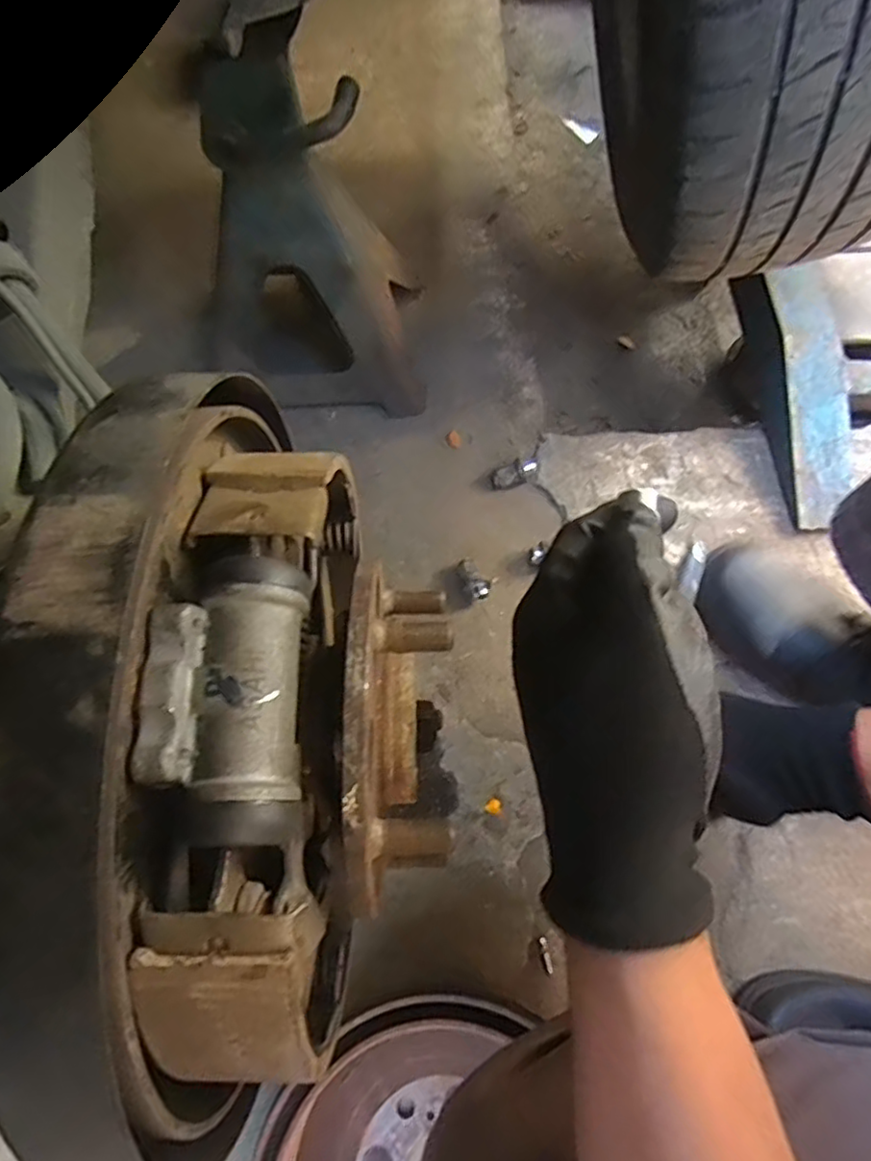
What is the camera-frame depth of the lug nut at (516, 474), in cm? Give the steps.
Edge pixels: (489, 483), (537, 463)
True span across the view ≈ 5.8 cm
Span in pixels = √((537 − 489)² + (483 − 463)²) = 52 px
Focal length ≈ 640 px
Depth = focal length × true span ÷ span in pixels = 640 × 5.8 ÷ 52 = 71.4 cm
